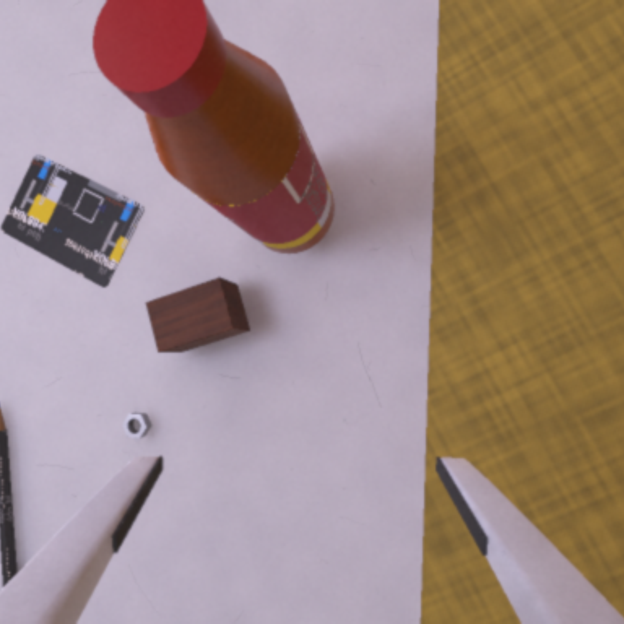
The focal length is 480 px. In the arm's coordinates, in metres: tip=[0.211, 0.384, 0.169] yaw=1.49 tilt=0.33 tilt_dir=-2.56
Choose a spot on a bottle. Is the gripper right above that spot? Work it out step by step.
Bottle: pixel (216, 119)
Spot straight below the gripper: (347, 408)
Offset right in the image ~ -0.021 m
Offset up in the image ~ 0.095 m
Image right, in the arm's axes = (cos(yaw), sin(yaw)) = (cos(1.49), sin(1.49)) = (0.081, 0.997)
Image up, in the arm's axes = (-sin(yaw), cos(yaw)) = (-0.997, 0.081)
Move = offset right * image right + offset up * image up = -0.021 * (0.081, 0.997) + 0.095 * (-0.997, 0.081) = (-0.096, -0.013) m
Target = tip + move = (0.211, 0.384) + (-0.096, -0.013) = (0.115, 0.371) m
Length of the move = sqrt((-0.096)**2 + (-0.013)**2) = 0.097 m
Lined up (within 0.02 m)? 0.097 >= 0.02, so no
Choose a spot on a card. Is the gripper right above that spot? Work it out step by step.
Card: pixel (72, 220)
Spot straight below the gripper: (347, 408)
Offset right in the image ~ -0.165 m
Offset up in the image ~ 0.108 m
Image right, in the arm's axes = (cos(yaw), sin(yaw)) = (cos(1.49), sin(1.49)) = (0.081, 0.997)
Image up, in the arm's axes = (-sin(yaw), cos(yaw)) = (-0.997, 0.081)
Move = offset right * image right + offset up * image up = -0.165 * (0.081, 0.997) + 0.108 * (-0.997, 0.081) = (-0.121, -0.156) m
Target = tip + move = (0.211, 0.384) + (-0.121, -0.156) = (0.090, 0.228) m
Length of the move = sqrt((-0.121)**2 + (-0.156)**2) = 0.197 m
Lined up (within 0.02 m)? 0.197 >= 0.02, so no
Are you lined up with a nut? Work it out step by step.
Nut: pixel (130, 426)
Spot straight below the gripper: (347, 408)
Offset right in the image ~ -0.121 m
Offset up in the image ~ -0.013 m
Image right, in the arm's axes = (cos(yaw), sin(yaw)) = (cos(1.49), sin(1.49)) = (0.081, 0.997)
Image up, in the arm's axes = (-sin(yaw), cos(yaw)) = (-0.997, 0.081)
Move = offset right * image right + offset up * image up = -0.121 * (0.081, 0.997) + (-0.013) * (-0.997, 0.081) = (0.003, -0.122) m
Target = tip + move = (0.211, 0.384) + (0.003, -0.122) = (0.214, 0.262) m
Length of the move = sqrt(0.003**2 + (-0.122)**2) = 0.122 m
Lined up (within 0.02 m)? 0.122 >= 0.02, so no
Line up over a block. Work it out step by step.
Block: pixel (197, 316)
Spot straight below the gripper: (347, 408)
Offset right in the image ~ -0.071 m
Offset up in the image ~ 0.047 m
Image right, in the arm's axes = (cos(yaw), sin(yaw)) = (cos(1.49), sin(1.49)) = (0.081, 0.997)
Image up, in the arm's axes = (-sin(yaw), cos(yaw)) = (-0.997, 0.081)
Move = offset right * image right + offset up * image up = -0.071 * (0.081, 0.997) + 0.047 * (-0.997, 0.081) = (-0.053, -0.067) m
Target = tip + move = (0.211, 0.384) + (-0.053, -0.067) = (0.158, 0.317) m
Length of the move = sqrt((-0.053)**2 + (-0.067)**2) = 0.085 m
Lined up already (within 0.02 m)? 0.085 >= 0.02, so no
